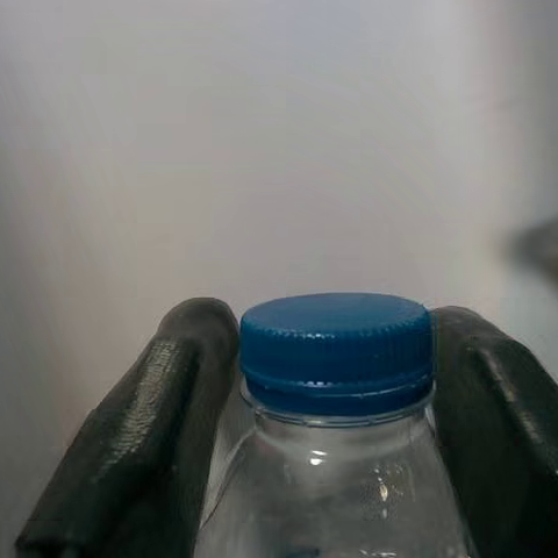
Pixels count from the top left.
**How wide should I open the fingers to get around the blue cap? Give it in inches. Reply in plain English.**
About 1.2 inches across.

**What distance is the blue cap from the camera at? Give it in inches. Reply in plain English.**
2.7 inches, roughly.

